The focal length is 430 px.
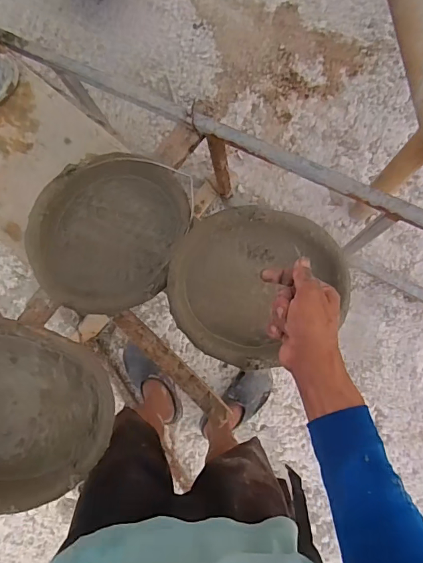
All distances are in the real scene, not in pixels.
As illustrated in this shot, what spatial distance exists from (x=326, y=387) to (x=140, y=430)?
488 mm

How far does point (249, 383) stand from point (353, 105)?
931mm

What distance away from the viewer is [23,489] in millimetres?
480

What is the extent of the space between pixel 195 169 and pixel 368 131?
559 mm

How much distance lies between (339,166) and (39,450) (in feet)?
3.854

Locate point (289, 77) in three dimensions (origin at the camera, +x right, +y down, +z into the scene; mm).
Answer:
(250, -655, 1387)

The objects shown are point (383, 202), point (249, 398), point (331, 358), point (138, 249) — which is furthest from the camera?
point (249, 398)

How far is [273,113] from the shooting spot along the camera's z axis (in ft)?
4.520

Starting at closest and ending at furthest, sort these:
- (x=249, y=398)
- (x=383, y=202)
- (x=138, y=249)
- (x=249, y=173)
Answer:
(x=138, y=249)
(x=383, y=202)
(x=249, y=398)
(x=249, y=173)

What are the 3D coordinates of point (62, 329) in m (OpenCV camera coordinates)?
(-0.459, 0.149, 1.333)

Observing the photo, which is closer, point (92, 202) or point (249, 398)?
point (92, 202)

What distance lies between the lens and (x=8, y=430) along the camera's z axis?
0.535m

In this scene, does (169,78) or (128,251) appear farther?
(169,78)

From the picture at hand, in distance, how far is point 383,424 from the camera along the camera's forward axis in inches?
50.66

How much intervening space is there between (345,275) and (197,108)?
513mm

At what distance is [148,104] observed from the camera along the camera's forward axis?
0.907 metres

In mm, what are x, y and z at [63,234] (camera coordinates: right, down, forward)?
(-248, -79, 723)

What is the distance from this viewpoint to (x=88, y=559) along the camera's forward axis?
479mm

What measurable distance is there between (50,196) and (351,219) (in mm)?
949

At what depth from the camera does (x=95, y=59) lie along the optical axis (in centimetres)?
142.7

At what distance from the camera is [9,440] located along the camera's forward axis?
53.4 centimetres

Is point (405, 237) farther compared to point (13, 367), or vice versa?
point (405, 237)

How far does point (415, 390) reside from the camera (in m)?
1.290
